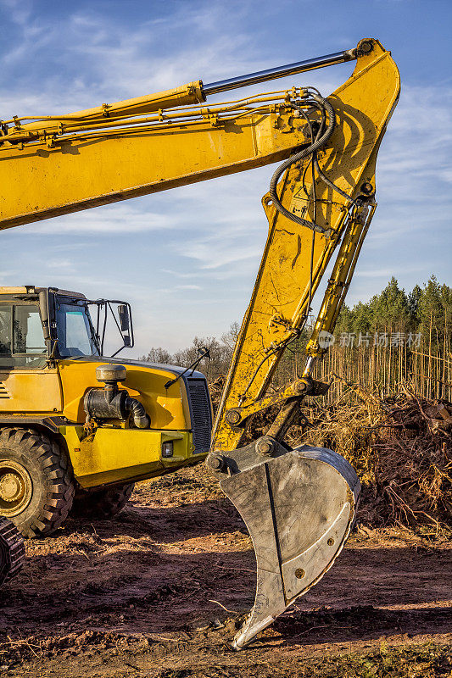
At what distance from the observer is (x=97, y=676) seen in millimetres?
4324

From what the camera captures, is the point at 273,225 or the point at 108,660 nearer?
the point at 108,660

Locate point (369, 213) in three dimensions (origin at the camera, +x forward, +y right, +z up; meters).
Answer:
(5.32, 1.15, 1.00)

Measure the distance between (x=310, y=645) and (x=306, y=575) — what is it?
1.85 ft

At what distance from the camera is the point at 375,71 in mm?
5375

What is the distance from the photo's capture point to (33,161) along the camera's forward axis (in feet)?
21.3

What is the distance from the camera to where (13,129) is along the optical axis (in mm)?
6664

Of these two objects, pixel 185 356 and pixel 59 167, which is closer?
pixel 59 167

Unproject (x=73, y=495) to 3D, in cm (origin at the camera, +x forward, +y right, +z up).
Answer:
(830, -190, -195)

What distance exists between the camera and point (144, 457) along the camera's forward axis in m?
8.05

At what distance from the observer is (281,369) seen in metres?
25.5

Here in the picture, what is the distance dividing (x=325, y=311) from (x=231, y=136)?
1.79 m

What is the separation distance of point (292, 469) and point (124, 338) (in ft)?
15.7

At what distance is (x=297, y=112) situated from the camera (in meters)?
5.53

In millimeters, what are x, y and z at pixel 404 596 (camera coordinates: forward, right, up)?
(6316, 1697, -2442)

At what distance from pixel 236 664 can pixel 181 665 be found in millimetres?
361

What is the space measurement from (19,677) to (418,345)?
33705 mm

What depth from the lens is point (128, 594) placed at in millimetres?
6254

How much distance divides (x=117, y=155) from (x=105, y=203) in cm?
46

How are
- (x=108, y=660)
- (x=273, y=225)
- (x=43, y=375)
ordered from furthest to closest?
(x=43, y=375) → (x=273, y=225) → (x=108, y=660)

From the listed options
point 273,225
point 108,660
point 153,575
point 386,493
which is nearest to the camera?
point 108,660

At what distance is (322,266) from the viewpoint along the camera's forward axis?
529 cm

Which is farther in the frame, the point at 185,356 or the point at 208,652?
the point at 185,356
